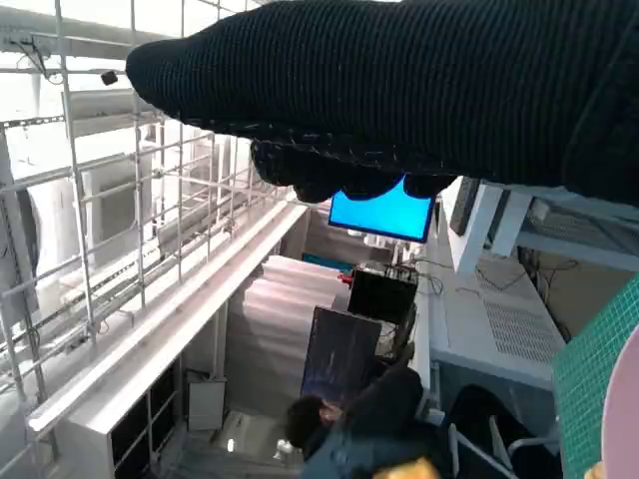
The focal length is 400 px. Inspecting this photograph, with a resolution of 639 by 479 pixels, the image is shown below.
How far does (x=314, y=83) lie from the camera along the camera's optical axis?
63mm

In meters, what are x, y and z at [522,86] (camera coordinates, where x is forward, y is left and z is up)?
(0.055, -0.028, 0.021)

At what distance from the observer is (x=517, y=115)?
56mm

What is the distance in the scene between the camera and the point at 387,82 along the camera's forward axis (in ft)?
0.197

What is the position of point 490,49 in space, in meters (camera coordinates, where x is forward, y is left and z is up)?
(0.056, -0.024, 0.026)

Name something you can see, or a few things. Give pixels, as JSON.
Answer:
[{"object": "person", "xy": [369, 420]}]

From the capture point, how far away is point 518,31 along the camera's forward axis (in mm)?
54

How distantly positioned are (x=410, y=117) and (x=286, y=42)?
23 millimetres

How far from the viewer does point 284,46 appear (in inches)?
2.49

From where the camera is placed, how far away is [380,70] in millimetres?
60

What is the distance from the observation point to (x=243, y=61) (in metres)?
0.066

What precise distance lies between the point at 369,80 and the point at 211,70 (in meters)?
0.027

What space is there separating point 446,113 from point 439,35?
0.011 meters

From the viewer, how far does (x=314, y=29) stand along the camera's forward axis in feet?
0.205
